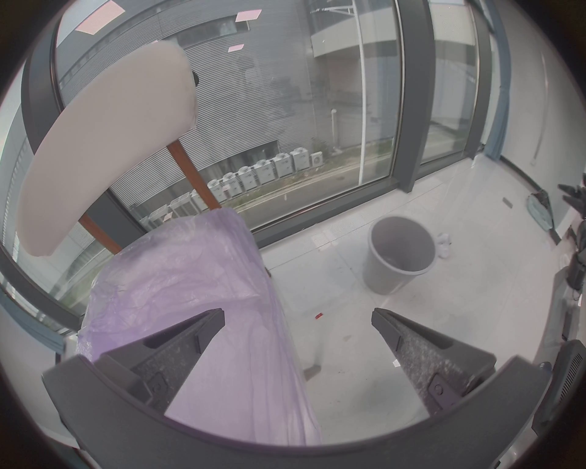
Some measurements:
Tell me the distance from the viewpoint to the point at x=351, y=147. (in cm)
It's 66.6 cm away.
How much further away from here is the point at x=332, y=317 than the point at x=418, y=230 (cm)?
9.3 cm behind.
how far the point at x=332, y=317 from the point at x=316, y=125
(in cm)
Somewhere around 72.8 cm.
how far away is the point at x=316, y=125 from the camera in this shot
(in cm)
Looks like 54.8 cm.
